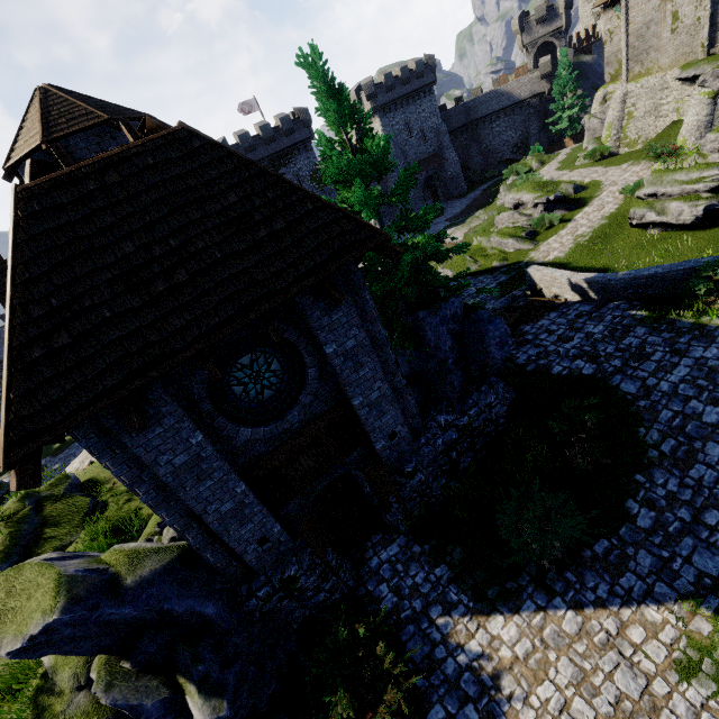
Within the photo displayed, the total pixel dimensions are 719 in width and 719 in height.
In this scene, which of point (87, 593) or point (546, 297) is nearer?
point (87, 593)

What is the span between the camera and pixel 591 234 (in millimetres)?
20781

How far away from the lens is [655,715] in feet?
20.7

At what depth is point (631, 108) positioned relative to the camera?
28.1m

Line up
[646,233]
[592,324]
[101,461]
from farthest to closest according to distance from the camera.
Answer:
[646,233] > [592,324] > [101,461]

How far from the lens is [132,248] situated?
602cm

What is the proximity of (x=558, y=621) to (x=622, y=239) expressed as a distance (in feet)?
64.3

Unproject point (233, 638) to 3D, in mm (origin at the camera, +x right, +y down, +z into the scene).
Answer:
(-2637, 5824, 7500)

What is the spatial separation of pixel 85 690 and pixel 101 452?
206 inches

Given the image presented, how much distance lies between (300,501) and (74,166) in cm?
791

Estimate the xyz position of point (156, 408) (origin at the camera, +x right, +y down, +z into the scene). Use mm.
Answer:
(-3453, 832, 6121)

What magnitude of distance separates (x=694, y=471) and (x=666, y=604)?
2.90m

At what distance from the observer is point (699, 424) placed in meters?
8.45

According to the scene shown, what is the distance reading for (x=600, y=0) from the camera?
28.5 metres

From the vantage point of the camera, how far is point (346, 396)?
8.34m

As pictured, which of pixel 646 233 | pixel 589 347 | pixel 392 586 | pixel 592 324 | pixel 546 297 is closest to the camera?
pixel 392 586

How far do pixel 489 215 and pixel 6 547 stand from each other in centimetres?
4138

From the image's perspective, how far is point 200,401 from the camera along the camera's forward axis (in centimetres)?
672

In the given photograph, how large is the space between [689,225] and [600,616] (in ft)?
61.5

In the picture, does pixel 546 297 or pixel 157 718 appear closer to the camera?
pixel 157 718

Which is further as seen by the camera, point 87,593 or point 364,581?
point 364,581

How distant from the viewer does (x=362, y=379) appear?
812 cm

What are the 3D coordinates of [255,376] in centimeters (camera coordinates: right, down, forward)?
(-216, 36, 748)
